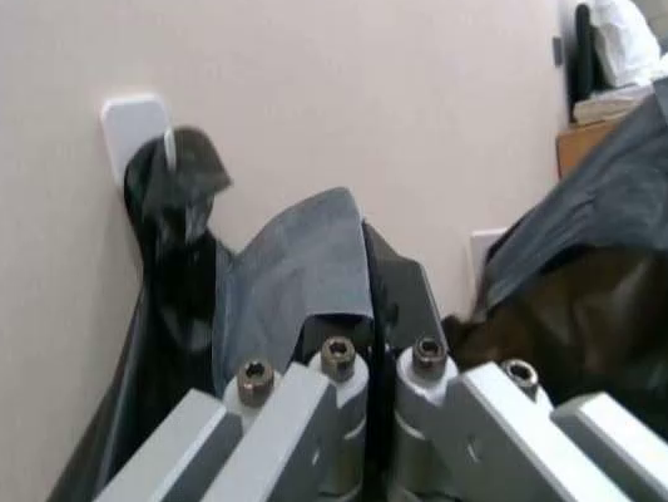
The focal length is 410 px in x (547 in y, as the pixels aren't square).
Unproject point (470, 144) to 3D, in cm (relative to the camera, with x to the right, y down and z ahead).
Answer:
(28.4, -16.5, 85.2)

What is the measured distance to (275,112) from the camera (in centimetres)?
41.7

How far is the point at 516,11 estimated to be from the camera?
46.77 inches

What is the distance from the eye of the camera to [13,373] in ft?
0.755

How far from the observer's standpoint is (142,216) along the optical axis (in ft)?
0.909

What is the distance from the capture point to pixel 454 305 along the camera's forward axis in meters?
0.749

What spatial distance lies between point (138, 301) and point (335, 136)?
29.2 cm

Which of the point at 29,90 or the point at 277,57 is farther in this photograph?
the point at 277,57

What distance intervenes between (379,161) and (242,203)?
9.98 inches

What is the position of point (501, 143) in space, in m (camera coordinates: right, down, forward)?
(0.410, -0.196, 1.003)

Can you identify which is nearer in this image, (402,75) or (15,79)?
(15,79)

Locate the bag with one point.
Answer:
(298,277)

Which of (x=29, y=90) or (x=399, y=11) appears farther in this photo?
(x=399, y=11)

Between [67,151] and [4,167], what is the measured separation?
3.5cm

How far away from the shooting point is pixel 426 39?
0.720 metres

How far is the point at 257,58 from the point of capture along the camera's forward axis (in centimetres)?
40.2

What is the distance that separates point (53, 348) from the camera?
247 millimetres
